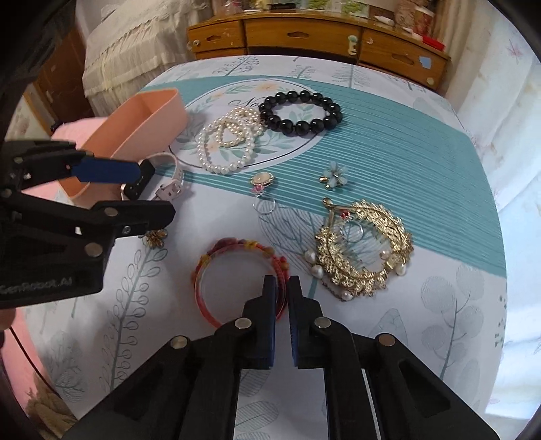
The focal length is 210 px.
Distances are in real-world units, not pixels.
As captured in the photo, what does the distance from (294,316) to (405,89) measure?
398mm

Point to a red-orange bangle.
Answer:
[237, 257]

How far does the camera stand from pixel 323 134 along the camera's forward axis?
0.191 meters

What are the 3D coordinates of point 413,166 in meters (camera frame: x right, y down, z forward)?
(0.135, -0.068, 0.171)

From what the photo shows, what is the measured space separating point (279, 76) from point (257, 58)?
0.133 metres

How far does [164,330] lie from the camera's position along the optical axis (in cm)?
12.0

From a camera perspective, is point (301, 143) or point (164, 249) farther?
point (301, 143)

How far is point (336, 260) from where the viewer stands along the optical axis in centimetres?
13.3

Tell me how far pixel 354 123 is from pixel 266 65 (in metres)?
0.231

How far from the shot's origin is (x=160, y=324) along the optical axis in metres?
0.122

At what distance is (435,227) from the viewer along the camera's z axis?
0.143 m

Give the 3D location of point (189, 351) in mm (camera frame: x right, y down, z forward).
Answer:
(-33, 44, 62)

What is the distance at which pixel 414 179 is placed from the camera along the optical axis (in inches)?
6.46

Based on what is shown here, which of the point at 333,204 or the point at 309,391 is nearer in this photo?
the point at 309,391

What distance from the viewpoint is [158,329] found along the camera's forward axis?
0.120 meters

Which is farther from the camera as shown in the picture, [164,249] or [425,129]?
[425,129]

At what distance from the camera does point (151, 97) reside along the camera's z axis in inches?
8.17

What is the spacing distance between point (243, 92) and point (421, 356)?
1.150 ft
